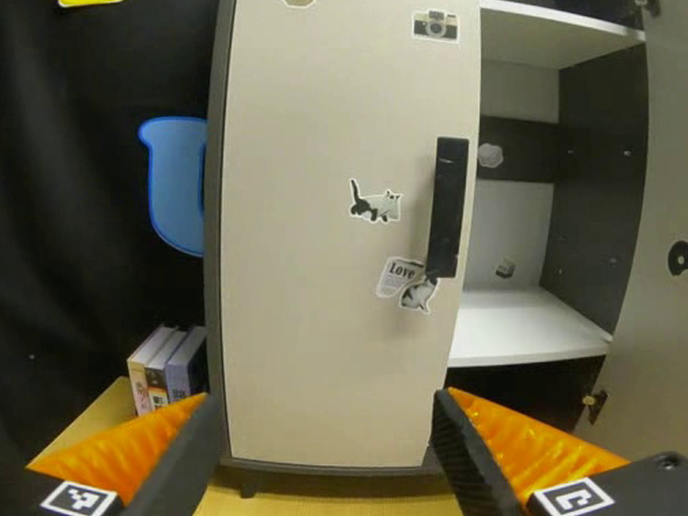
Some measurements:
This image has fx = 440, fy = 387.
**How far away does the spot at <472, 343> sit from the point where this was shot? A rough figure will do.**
Roughly 22 in.

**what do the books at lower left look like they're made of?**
They look like they're made of paper.

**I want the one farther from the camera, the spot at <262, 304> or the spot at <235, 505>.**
The spot at <235, 505> is more distant.

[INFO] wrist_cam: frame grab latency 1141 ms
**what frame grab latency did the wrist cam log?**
The wrist cam logged a frame grab latency of 1141 ms.

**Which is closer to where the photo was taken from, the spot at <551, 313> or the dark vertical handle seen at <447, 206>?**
The dark vertical handle seen at <447, 206> is closer to the camera.

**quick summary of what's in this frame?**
A gripper with orange fingers faces a cabinet with one pale stickered door closed and the shelves on the right open, with a few books at lower left against a black backdrop.

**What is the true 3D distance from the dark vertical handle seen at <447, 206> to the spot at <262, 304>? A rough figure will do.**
Somewhere around 9 in.

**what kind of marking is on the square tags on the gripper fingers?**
black and white blocky marker pattern

